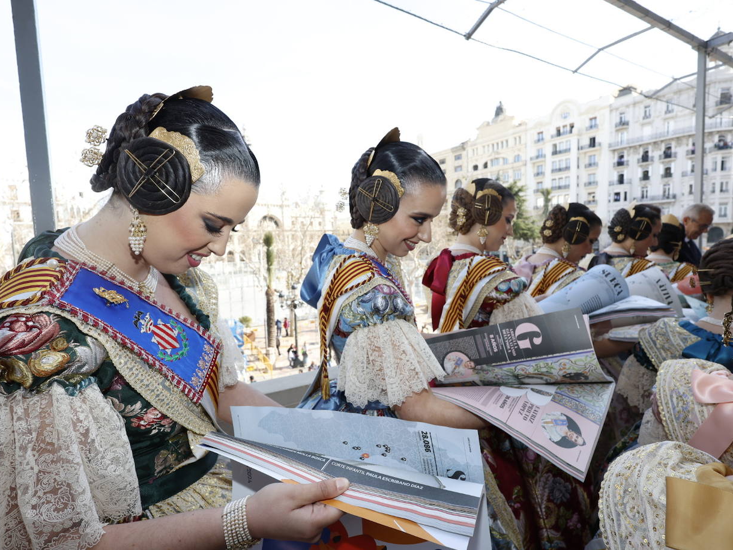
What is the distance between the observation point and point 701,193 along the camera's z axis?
5053mm

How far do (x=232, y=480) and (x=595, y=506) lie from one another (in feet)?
4.75

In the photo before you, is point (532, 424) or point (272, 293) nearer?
point (532, 424)

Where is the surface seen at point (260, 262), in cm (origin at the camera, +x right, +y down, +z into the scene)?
(-245, -30, 1012)

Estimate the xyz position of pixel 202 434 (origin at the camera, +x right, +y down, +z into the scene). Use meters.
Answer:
(-0.37, 0.36, 0.99)

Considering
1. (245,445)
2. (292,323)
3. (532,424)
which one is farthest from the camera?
(292,323)

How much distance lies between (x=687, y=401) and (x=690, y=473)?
45 cm

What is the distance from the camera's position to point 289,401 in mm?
2543

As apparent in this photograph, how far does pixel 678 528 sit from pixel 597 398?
53 centimetres

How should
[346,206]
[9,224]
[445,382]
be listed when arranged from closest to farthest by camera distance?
[445,382]
[346,206]
[9,224]

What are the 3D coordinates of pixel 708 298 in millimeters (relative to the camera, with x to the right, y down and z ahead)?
(1182, 82, 1504)

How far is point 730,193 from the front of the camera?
1374 centimetres

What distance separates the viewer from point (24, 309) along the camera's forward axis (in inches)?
30.3

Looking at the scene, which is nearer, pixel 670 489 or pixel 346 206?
pixel 670 489

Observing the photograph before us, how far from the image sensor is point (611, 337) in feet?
5.83

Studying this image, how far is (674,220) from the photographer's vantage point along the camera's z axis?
3.79 metres

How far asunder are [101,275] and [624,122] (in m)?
21.3

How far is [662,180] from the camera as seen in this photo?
18.1 m

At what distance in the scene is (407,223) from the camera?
143cm

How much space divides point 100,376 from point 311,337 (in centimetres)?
1211

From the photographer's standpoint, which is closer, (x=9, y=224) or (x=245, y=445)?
(x=245, y=445)

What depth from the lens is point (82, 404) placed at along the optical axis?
0.76 metres

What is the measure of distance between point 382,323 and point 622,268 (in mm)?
2897
